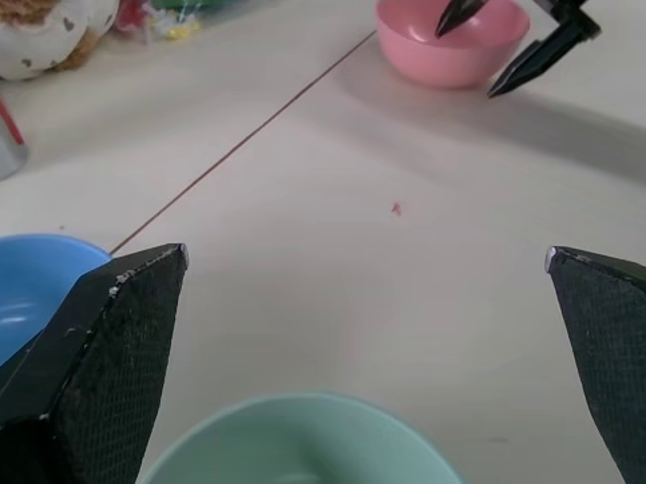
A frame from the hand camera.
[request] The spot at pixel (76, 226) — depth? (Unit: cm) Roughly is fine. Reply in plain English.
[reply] The distance between the lens and the spot at pixel (76, 226) is 32 centimeters.
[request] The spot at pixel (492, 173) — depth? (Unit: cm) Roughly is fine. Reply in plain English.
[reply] The distance between the lens and the spot at pixel (492, 173) is 36 centimeters.
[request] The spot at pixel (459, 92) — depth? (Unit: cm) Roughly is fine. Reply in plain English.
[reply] The distance between the lens and the spot at pixel (459, 92) is 42 centimeters.
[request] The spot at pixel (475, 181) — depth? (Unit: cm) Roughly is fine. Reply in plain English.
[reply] The distance between the lens and the spot at pixel (475, 181) is 35 centimeters.
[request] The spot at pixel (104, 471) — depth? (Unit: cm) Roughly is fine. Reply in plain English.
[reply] The distance between the lens and the spot at pixel (104, 471) is 7 centimeters.
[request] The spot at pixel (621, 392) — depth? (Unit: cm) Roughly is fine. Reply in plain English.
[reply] The distance between the lens and the spot at pixel (621, 392) is 8 centimeters.
